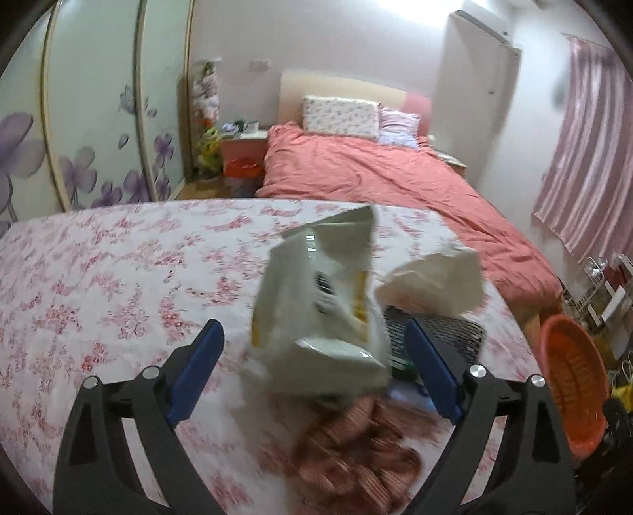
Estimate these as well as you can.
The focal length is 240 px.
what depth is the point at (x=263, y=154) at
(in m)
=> About 1.747 meters from the camera.
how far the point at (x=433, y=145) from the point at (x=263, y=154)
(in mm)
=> approx 1735 millimeters
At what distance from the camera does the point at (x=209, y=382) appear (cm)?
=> About 15.9 centimeters from the camera.
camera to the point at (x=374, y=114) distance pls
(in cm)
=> I'd estimate 175.5 centimeters.
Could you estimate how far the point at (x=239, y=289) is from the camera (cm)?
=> It's about 23.6 centimeters away.
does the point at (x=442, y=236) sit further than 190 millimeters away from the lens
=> Yep
